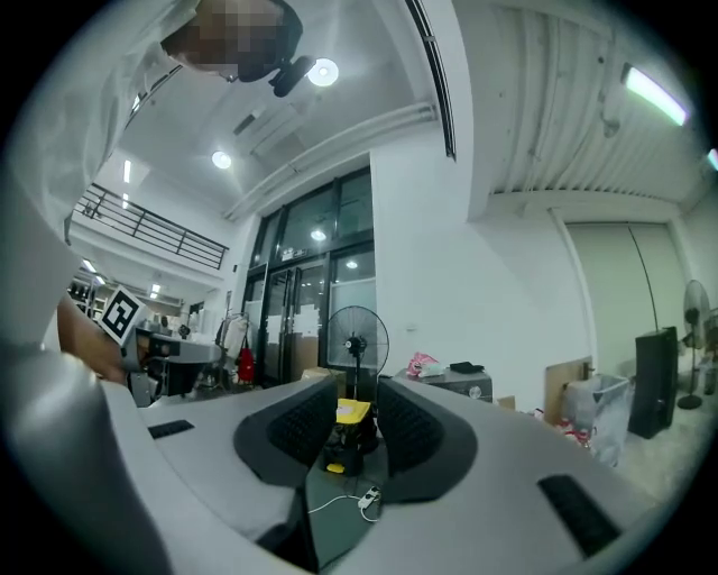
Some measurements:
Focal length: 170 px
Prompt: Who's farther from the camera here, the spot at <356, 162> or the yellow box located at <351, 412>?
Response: the spot at <356, 162>

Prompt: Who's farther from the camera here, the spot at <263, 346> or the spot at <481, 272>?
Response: the spot at <263, 346>

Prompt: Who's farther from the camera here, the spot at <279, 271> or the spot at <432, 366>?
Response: the spot at <279, 271>

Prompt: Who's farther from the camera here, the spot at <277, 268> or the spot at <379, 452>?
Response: the spot at <277, 268>

